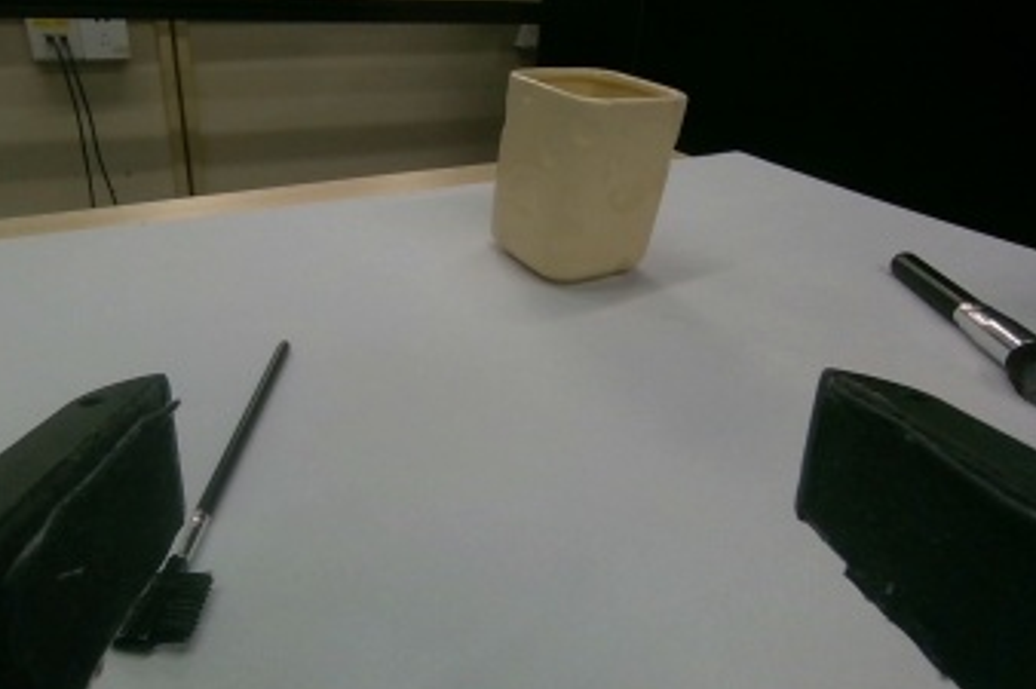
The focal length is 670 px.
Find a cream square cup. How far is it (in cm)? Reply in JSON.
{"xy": [593, 117], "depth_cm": 34.2}
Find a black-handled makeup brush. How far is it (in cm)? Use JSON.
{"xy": [1034, 359], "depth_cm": 32.7}
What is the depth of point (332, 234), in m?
0.442
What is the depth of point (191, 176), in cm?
150.8
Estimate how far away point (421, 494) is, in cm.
24.7
